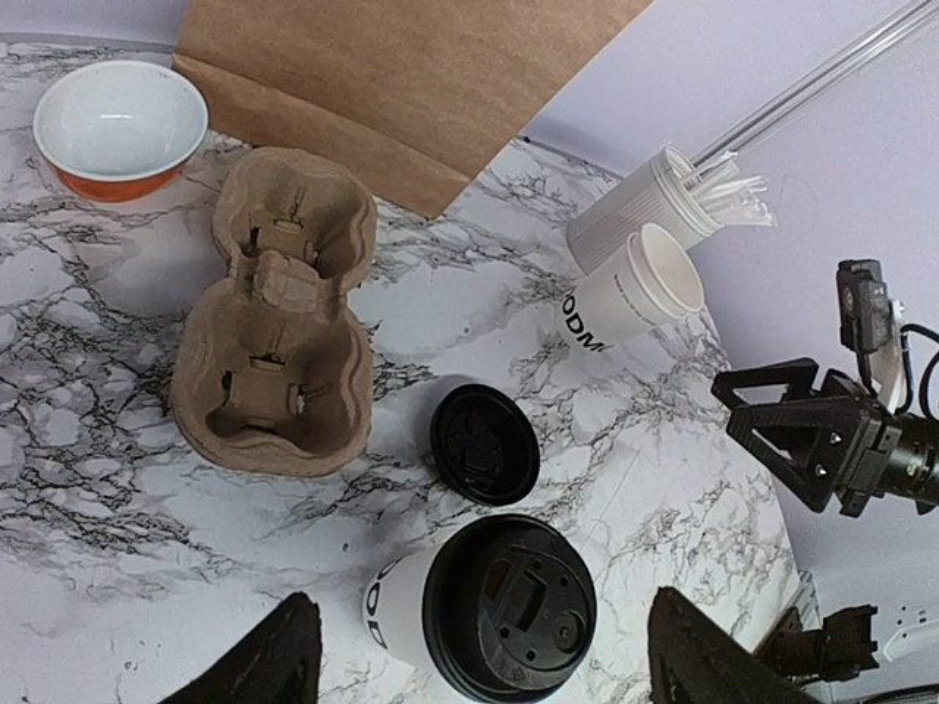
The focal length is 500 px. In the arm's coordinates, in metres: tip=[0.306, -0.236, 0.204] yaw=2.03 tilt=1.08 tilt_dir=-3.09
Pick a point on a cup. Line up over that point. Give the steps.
Cup: pixel (647, 286)
Going straight down, the gripper lands at: (271, 603)
Offset right in the picture ~ 0.228 m
Offset up in the picture ~ 0.240 m
Picture right, in the arm's axes = (cos(yaw), sin(yaw)) = (cos(2.03), sin(2.03)) = (-0.443, 0.896)
Picture up, in the arm's axes = (-sin(yaw), cos(yaw)) = (-0.896, -0.443)
Move = offset right * picture right + offset up * picture up = 0.228 * (-0.443, 0.896) + 0.240 * (-0.896, -0.443) = (-0.316, 0.098) m
New position = tip + move = (0.306, -0.236) + (-0.316, 0.098) = (-0.010, -0.138) m
Distance to move = sqrt((-0.316)**2 + 0.098**2) = 0.331 m
Lined up to begin with (within 0.02 m)? 0.331 >= 0.02, so no
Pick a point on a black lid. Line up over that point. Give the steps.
Black lid: pixel (484, 443)
Going straight down, the gripper lands at: (271, 603)
Offset right in the picture ~ 0.143 m
Offset up in the picture ~ 0.125 m
Picture right, in the arm's axes = (cos(yaw), sin(yaw)) = (cos(2.03), sin(2.03)) = (-0.443, 0.896)
Picture up, in the arm's axes = (-sin(yaw), cos(yaw)) = (-0.896, -0.443)
Move = offset right * picture right + offset up * picture up = 0.143 * (-0.443, 0.896) + 0.125 * (-0.896, -0.443) = (-0.175, 0.073) m
New position = tip + move = (0.306, -0.236) + (-0.175, 0.073) = (0.131, -0.163) m
Distance to move = sqrt((-0.175)**2 + 0.073**2) = 0.190 m
Lined up to begin with (within 0.02 m)? 0.190 >= 0.02, so no
